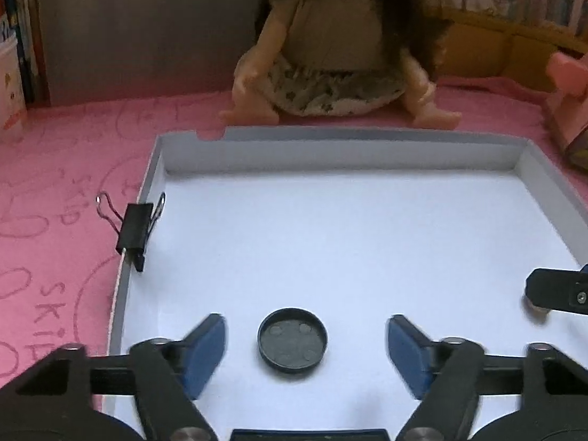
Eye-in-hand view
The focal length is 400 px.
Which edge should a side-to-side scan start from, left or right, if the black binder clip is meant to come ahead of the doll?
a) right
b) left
b

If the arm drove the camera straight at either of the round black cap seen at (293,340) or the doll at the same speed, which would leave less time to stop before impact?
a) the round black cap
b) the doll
a

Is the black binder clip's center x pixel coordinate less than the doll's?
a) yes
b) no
a

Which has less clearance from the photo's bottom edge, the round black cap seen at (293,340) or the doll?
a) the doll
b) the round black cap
b

